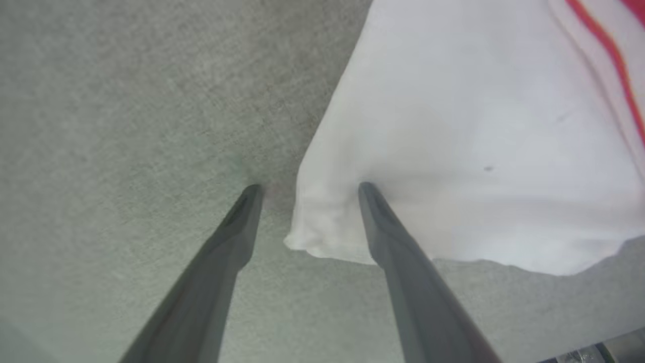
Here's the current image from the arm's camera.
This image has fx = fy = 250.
The camera is separated from the spot at pixel column 502, row 315 by 12.9 centimeters.
Measured from the camera, the spot at pixel column 102, row 51 is 8.8 centimeters away.
Straight-line distance, the spot at pixel column 220, row 259 to the spot at pixel column 502, row 315: 15.0 centimeters.
The camera is separated from the spot at pixel column 112, row 314 by 14.2 centimeters.
The spot at pixel column 281, row 101 has a depth from the camera of 8.9 centimeters.
From the lens, the spot at pixel column 220, row 259 is about 7.3 centimeters away.
The camera is separated from the spot at pixel column 164, row 80 by 9.0 centimeters.
From the viewpoint of this photo, the spot at pixel column 589, row 288 is 12.1 centimeters away.
